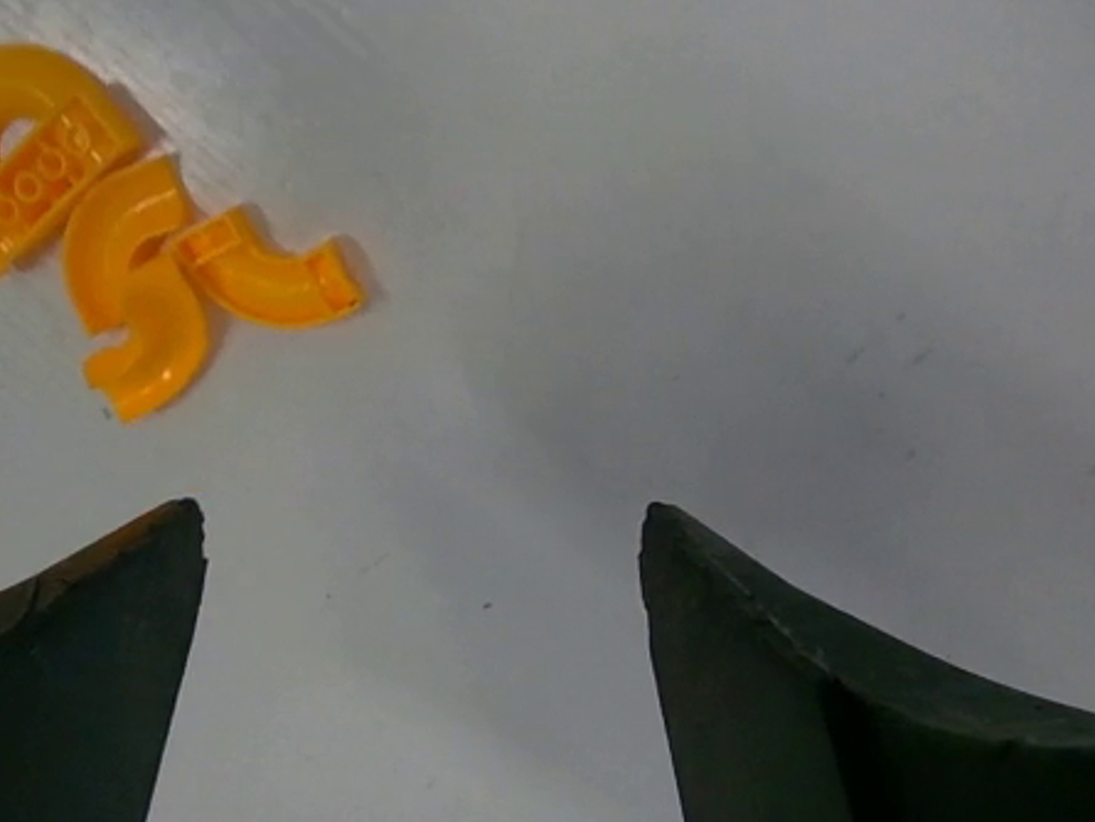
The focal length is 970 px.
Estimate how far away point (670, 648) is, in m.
0.130
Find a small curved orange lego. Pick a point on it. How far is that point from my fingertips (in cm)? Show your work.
Where the fingertips would meet: at (418, 524), depth ≈ 14.9 cm
Small curved orange lego: at (134, 205), depth ≈ 21.2 cm
Ahead = object depth - fingertip depth = 21.2 - 14.9 = 6.3 cm
Right of the fingertips ≈ -6.5 cm
Down from the fingertips ≈ -6.2 cm
Distance = √(ahead² + right² + down²) = √(6.3² + (-6.5)² + (-6.2)²) = 11.0 cm
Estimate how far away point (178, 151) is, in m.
0.213
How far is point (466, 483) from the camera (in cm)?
23.6
